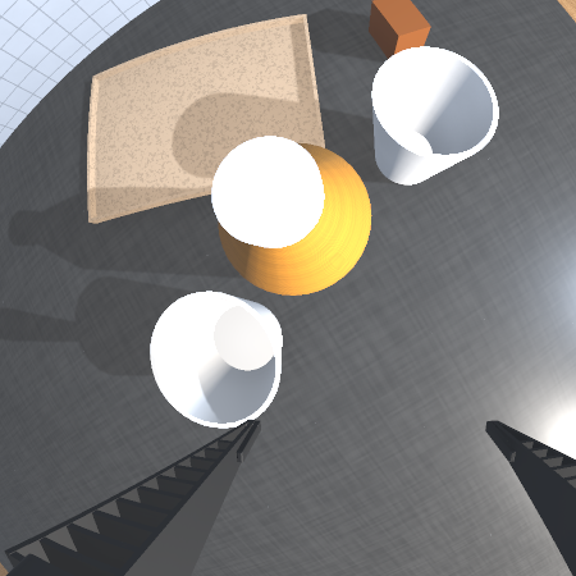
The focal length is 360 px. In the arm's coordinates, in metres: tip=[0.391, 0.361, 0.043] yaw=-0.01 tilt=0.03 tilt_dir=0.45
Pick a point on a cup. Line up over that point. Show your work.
Cup: at (216, 357)
Where the gripper would land: (359, 351)
Offset right in the image: about -0.109 m
Offset up in the image: about -0.005 m
Image right, in the arm's axes = (cos(yaw), sin(yaw)) = (cos(-0.01), sin(-0.01)) = (1.000, -0.010)
Image up, in the arm's axes = (-sin(yaw), cos(yaw)) = (0.010, 1.000)
Move = offset right * image right + offset up * image up = -0.109 * (1.000, -0.010) + (-0.005) * (0.010, 1.000) = (-0.109, -0.004) m
Target = tip + move = (0.391, 0.361) + (-0.109, -0.004) = (0.282, 0.357) m
Length of the move = sqrt((-0.109)^2 + (-0.004)^2) = 0.109 m
Lined up before the move (within 0.02 m)? 0.109 >= 0.02, so no
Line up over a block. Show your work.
Block: at (397, 24)
Where the gripper would land: (359, 351)
Offset right in the image: about 0.026 m
Offset up in the image: about 0.245 m
Image right, in the arm's axes = (cos(yaw), sin(yaw)) = (cos(-0.01), sin(-0.01)) = (1.000, -0.010)
Image up, in the arm's axes = (-sin(yaw), cos(yaw)) = (0.010, 1.000)
Move = offset right * image right + offset up * image up = 0.026 * (1.000, -0.010) + 0.245 * (0.010, 1.000) = (0.028, 0.245) m
Target = tip + move = (0.391, 0.361) + (0.028, 0.245) = (0.419, 0.606) m
Length of the move = sqrt(0.028^2 + 0.245^2) = 0.247 m
Lined up before the move (within 0.02 m)? 0.247 >= 0.02, so no
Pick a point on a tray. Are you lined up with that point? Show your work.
Tray: at (196, 113)
Where the gripper would land: (359, 351)
Offset right in the image: about -0.134 m
Offset up in the image: about 0.193 m
Image right, in the arm's axes = (cos(yaw), sin(yaw)) = (cos(-0.01), sin(-0.01)) = (1.000, -0.010)
Image up, in the arm's axes = (-sin(yaw), cos(yaw)) = (0.010, 1.000)
Move = offset right * image right + offset up * image up = -0.134 * (1.000, -0.010) + 0.193 * (0.010, 1.000) = (-0.132, 0.194) m
Target = tip + move = (0.391, 0.361) + (-0.132, 0.194) = (0.259, 0.555) m
Length of the move = sqrt((-0.132)^2 + 0.194^2) = 0.235 m
Lined up (within 0.02 m)? 0.235 >= 0.02, so no
